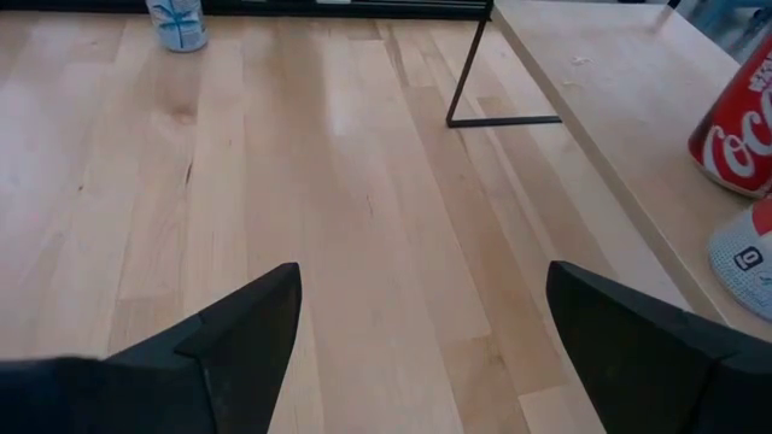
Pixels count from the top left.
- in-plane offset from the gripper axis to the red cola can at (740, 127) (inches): 7.2 right and 1.0 up
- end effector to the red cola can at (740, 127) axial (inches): 4.7
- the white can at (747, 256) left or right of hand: right
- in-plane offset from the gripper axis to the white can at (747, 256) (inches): 6.0 right and 0.9 down
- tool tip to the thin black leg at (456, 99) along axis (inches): 14.0
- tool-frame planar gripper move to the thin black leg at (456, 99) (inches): 2.7 right and 0.9 up
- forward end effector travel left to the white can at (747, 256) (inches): 2.4
